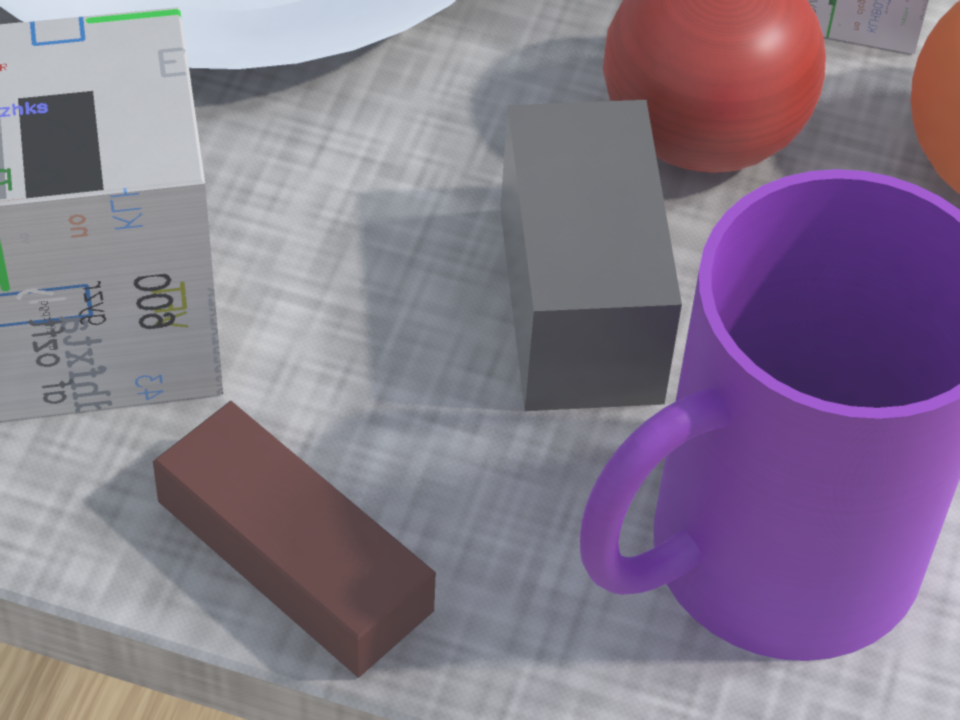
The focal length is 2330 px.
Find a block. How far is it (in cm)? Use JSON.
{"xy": [295, 537], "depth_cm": 62.3}
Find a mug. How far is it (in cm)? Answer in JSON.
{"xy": [783, 467], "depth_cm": 56.3}
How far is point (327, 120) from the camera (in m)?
0.743
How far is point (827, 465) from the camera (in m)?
0.557
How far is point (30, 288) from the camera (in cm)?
62.3
